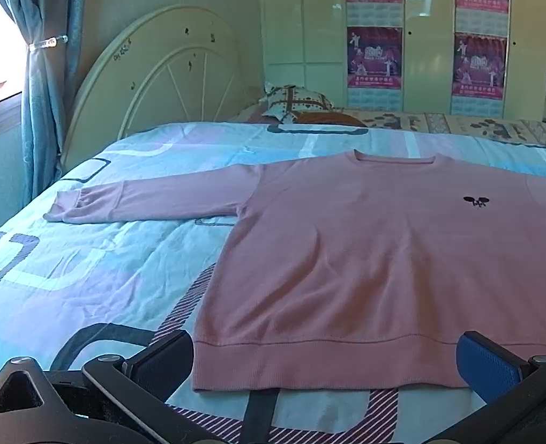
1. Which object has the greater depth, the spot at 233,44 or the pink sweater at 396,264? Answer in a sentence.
The spot at 233,44 is more distant.
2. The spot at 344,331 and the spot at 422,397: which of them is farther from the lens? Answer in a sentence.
The spot at 344,331 is farther.
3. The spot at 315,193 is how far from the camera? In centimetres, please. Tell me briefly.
68.4 centimeters from the camera.
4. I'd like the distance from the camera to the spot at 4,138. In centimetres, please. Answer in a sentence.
The camera is 91.6 centimeters from the spot at 4,138.
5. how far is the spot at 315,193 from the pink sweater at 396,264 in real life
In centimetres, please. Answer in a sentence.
It comes to 23.5 centimeters.
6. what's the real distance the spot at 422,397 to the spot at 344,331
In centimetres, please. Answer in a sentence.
My estimate is 10.8 centimeters.
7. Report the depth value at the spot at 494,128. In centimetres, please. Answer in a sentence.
It's roughly 195.1 centimeters from the lens.
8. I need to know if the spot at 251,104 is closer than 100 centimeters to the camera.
Nope
